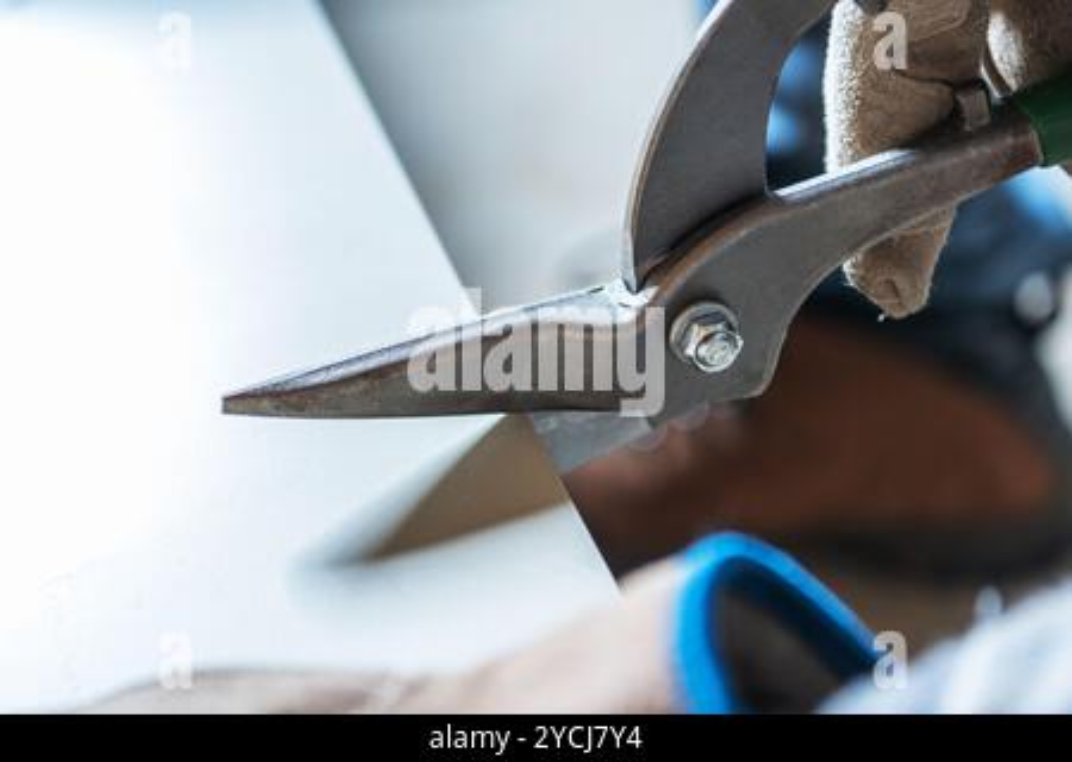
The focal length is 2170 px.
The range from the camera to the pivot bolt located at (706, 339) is 491mm.
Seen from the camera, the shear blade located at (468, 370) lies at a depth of 488mm.
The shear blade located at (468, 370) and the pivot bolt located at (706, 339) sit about 54mm from each other.
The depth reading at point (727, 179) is 485mm.
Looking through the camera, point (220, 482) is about 510mm away.
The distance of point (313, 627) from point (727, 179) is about 136mm.
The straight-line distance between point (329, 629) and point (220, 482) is 52mm.
